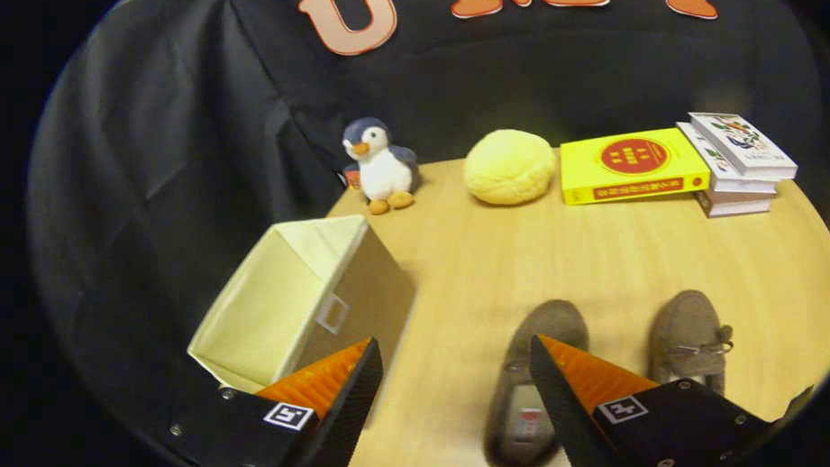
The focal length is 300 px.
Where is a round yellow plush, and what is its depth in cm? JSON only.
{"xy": [507, 169], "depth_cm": 48.2}
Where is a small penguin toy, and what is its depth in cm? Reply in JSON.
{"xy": [387, 162], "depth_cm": 60.0}
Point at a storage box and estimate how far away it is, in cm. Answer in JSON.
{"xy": [356, 295], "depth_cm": 29.8}
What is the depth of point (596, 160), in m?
0.50
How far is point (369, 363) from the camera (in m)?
0.12
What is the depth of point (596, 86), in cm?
54.8
